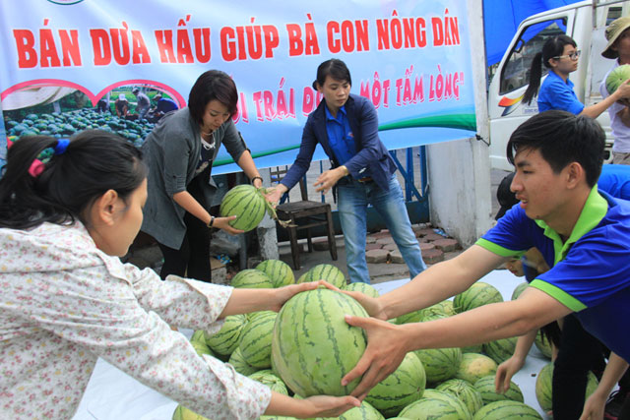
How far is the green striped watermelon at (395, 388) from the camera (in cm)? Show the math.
Edge pixels: (373, 407), (420, 360)
True size ≈ 32.4 cm
Size in pixels = √((420 - 373)² + (407 - 360)²) = 66 px
Focal length ≈ 490 px
Depth = focal length · true size / size in pixels = 490 · 32.4 / 66 = 240.5 cm
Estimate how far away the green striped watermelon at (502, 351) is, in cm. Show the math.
Edge pixels: (482, 349), (514, 349)
True size ≈ 20.1 cm
Size in pixels = 514 - 482 = 32 px
Depth = focal length · true size / size in pixels = 490 · 20.1 / 32 = 307.8 cm
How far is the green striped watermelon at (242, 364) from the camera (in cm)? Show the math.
Edge pixels: (232, 352), (250, 375)
True size ≈ 17.5 cm
Size in pixels = √((250 - 232)² + (375 - 352)²) = 29 px
Depth = focal length · true size / size in pixels = 490 · 17.5 / 29 = 295.7 cm
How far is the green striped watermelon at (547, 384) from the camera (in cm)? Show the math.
Edge pixels: (535, 386), (597, 386)
True size ≈ 32.9 cm
Size in pixels = 597 - 535 = 62 px
Depth = focal length · true size / size in pixels = 490 · 32.9 / 62 = 260.0 cm
